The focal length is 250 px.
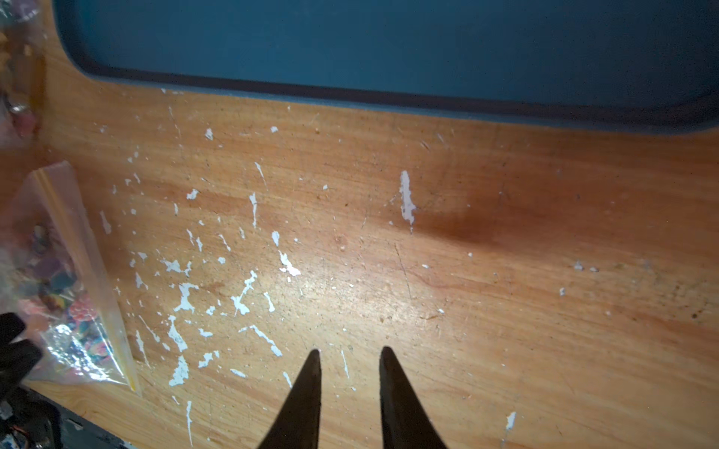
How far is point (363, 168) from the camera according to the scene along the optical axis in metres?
0.149

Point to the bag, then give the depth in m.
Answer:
(69,272), 0.219 m

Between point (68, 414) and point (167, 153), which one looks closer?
point (167, 153)

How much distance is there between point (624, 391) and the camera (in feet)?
0.433

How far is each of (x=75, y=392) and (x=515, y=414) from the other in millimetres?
434

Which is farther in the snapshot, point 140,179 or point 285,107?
point 140,179

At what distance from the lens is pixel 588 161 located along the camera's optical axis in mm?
119

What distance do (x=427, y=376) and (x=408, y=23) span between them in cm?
19.1

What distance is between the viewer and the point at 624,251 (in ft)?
0.397

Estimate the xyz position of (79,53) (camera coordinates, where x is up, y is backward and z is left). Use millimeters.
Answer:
(112, -181, 197)

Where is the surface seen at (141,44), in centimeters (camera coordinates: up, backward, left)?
(11.2, -17.3, 14.4)

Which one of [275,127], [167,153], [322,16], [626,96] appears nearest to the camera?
[626,96]

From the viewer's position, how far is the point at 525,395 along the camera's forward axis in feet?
0.480

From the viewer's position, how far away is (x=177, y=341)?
0.220 m

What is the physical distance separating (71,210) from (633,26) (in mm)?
381

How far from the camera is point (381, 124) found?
142mm

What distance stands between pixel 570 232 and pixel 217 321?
0.242 m

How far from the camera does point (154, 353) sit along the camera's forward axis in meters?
0.231
